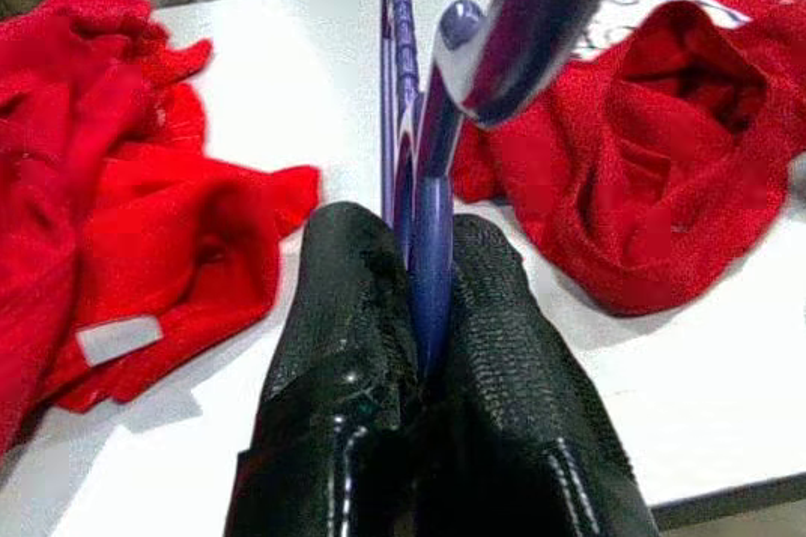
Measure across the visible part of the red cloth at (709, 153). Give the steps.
Actual size: about 12.4 cm
Edge pixels: (590, 62), (779, 208)
Apparent size = sqrt((779 - 590)^2 + (208 - 62)^2) = 239 px
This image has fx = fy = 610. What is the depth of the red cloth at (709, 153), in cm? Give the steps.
Distance from the camera = focal length * actual size / apparent size = 610 * 12.4 / 239 = 31.6 cm
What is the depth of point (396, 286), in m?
0.069
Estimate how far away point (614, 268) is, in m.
0.242
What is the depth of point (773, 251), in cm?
26.9
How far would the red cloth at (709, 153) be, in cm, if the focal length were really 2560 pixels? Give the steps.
Distance from the camera = focal length * actual size / apparent size = 2560 * 12.4 / 239 = 132.8 cm
